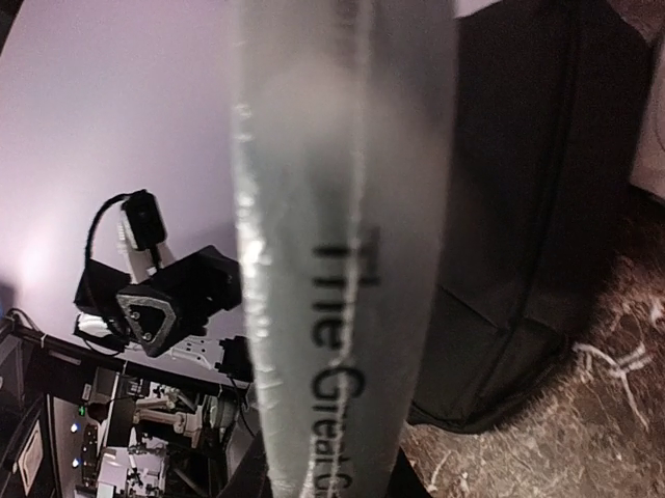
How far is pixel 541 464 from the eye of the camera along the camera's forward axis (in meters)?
0.20

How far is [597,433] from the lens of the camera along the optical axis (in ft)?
0.56

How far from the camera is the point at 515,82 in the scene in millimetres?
255

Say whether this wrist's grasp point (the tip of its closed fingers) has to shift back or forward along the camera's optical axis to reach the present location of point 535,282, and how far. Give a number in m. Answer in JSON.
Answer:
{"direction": "forward", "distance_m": 0.125}

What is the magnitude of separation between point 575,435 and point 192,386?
0.95 metres

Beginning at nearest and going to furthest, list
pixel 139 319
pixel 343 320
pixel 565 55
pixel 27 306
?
pixel 343 320, pixel 565 55, pixel 139 319, pixel 27 306

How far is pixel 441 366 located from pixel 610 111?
0.24m

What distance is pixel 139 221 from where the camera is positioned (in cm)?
30.0

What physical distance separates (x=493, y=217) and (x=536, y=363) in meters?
0.12

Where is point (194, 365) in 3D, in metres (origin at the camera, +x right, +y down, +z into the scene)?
(-0.353, 0.320, 0.904)

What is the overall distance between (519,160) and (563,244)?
0.253 feet

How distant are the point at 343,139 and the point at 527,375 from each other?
0.25 metres

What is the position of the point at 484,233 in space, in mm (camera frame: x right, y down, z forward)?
(132, -13, 271)

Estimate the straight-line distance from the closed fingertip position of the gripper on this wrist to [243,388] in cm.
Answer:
97.2

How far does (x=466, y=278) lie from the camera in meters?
0.29

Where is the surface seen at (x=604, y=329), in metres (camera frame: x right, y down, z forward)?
(0.203, 0.058, 0.197)

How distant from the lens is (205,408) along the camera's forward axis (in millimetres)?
1415

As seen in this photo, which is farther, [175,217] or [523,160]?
[175,217]

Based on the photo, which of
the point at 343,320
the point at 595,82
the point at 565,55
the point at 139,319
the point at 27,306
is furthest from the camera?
the point at 27,306

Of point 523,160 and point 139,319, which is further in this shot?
point 139,319

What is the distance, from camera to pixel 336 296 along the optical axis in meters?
0.05

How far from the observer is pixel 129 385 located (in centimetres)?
103.9

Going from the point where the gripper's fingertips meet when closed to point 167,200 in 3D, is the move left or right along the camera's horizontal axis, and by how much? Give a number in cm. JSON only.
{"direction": "left", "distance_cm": 34.7}

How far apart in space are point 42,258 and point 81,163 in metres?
0.28

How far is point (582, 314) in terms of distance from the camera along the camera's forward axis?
193 mm

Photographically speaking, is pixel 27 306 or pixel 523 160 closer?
pixel 523 160

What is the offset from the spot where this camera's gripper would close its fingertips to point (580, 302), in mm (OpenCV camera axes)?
(170, -17, 98)
